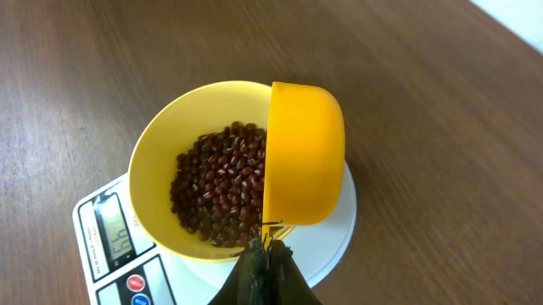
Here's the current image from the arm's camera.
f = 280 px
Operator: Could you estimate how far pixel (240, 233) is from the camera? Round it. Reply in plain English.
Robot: It's about 0.19 meters away.
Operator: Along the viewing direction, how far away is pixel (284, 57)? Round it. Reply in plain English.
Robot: About 0.32 meters from the camera.
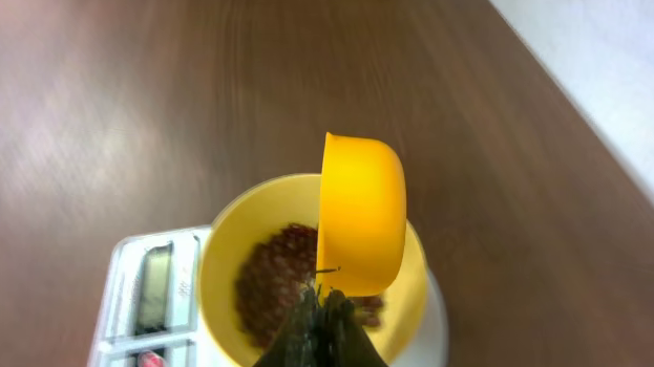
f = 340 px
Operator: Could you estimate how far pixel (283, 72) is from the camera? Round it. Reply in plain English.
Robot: It's about 0.41 meters away.
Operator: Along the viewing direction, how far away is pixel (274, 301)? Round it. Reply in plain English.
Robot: About 0.20 meters from the camera.
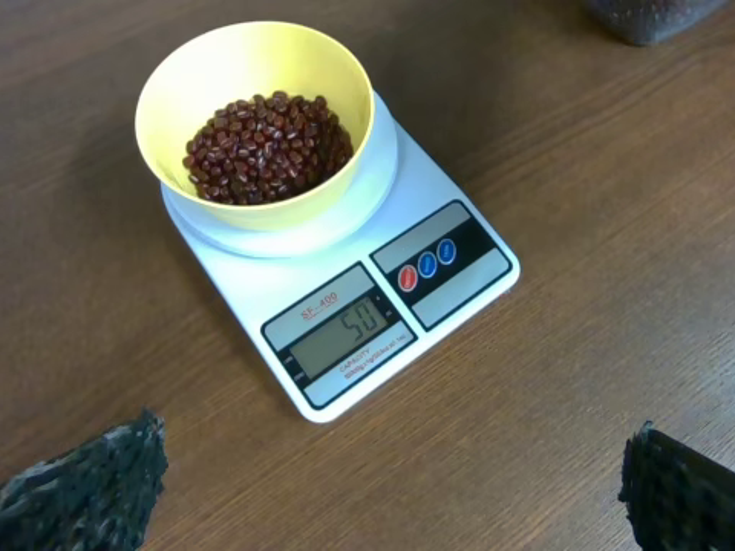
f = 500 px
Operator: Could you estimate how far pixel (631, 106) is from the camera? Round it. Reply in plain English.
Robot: It's about 0.36 meters away.
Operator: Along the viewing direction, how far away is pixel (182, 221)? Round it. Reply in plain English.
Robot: About 0.29 meters from the camera.
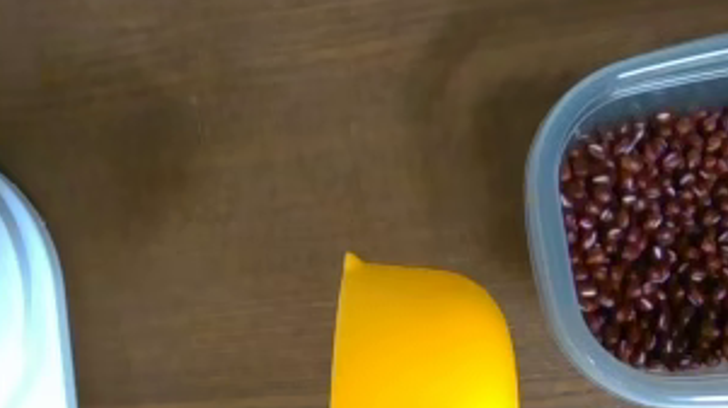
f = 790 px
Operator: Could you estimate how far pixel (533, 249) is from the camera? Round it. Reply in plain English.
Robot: It's about 0.26 meters away.
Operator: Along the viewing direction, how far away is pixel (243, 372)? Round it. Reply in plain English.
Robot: About 0.33 meters from the camera.
